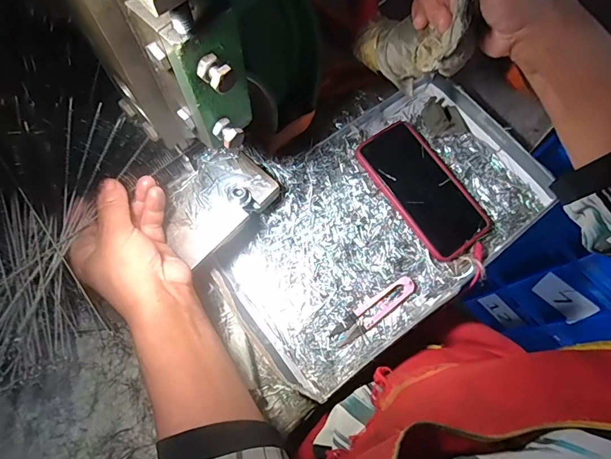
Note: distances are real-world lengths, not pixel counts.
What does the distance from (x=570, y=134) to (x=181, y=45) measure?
0.28 meters

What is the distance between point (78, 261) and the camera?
0.31m

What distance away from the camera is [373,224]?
0.44 meters

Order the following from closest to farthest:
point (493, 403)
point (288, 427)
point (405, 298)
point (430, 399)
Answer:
point (493, 403), point (430, 399), point (288, 427), point (405, 298)

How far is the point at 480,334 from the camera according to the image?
44.9cm

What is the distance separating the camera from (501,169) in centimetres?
47.5

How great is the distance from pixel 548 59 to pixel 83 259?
1.178 ft

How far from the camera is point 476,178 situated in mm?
469

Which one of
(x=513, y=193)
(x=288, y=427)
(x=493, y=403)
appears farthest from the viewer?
(x=513, y=193)

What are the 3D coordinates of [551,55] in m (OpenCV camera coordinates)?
(0.160, -0.113, 0.258)

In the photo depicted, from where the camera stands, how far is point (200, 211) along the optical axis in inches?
14.57

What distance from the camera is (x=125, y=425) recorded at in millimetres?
376

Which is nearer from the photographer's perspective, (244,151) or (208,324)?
(208,324)

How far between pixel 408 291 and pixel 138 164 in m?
0.29

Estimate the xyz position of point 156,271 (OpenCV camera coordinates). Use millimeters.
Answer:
(-110, 31, 293)

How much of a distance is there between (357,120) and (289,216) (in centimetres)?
14.3

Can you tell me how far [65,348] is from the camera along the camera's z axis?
1.289 feet

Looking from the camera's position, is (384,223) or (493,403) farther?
(384,223)

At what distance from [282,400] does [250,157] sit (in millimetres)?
239

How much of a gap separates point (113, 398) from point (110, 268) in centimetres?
17.3

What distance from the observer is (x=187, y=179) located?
1.249ft

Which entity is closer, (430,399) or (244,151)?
(430,399)

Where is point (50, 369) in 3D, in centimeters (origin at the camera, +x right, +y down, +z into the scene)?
(-24.8, 13.7, 38.7)
